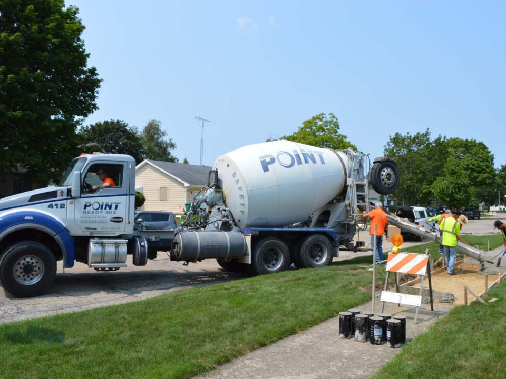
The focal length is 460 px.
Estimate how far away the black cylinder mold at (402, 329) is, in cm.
600.8
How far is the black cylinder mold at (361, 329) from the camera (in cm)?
610.2
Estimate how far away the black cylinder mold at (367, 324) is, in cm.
625.8
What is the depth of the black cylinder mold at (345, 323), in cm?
623.4
